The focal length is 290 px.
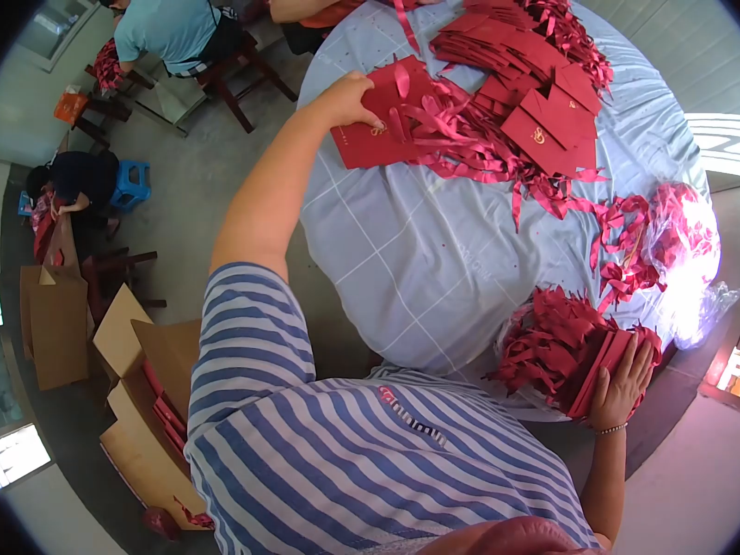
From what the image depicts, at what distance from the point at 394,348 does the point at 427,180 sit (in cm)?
32.7

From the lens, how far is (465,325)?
509 mm

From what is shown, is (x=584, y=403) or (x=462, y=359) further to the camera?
(x=462, y=359)

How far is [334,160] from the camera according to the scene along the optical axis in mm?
523

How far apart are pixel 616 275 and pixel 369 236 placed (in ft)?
1.897

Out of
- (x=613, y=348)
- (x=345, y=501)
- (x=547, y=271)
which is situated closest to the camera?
(x=345, y=501)

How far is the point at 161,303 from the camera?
1.621m

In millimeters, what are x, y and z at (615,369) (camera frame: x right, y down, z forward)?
(374, 141, 296)

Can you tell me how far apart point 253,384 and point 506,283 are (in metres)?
0.485

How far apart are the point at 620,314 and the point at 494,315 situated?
37.0 cm

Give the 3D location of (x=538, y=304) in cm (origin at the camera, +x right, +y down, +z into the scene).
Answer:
(30.3, 4.9, 44.7)

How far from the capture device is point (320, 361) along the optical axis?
6.079 ft

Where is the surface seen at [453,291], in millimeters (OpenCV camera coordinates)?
(155, 27, 514)

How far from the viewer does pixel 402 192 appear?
0.513m

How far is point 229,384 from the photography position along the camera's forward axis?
0.517 ft

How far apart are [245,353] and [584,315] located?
45.4cm

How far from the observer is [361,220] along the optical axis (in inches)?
20.83

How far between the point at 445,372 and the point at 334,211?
0.373 m

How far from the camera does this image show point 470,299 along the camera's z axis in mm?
509

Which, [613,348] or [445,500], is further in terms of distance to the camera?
[613,348]

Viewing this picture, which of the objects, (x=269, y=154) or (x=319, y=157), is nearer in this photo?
(x=269, y=154)

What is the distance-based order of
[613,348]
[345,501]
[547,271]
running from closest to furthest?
1. [345,501]
2. [613,348]
3. [547,271]

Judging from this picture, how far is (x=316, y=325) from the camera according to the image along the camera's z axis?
1.683 meters
